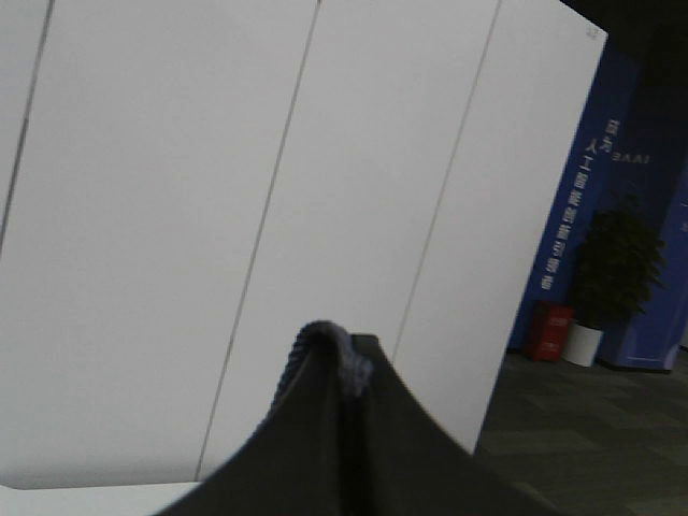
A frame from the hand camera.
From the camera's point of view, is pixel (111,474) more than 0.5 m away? yep
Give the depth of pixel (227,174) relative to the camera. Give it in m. 0.988 m
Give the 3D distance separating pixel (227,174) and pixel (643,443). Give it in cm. 390.7 cm
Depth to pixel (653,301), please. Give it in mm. 5323 mm
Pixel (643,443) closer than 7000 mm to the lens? yep
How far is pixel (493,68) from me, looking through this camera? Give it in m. 1.225 m
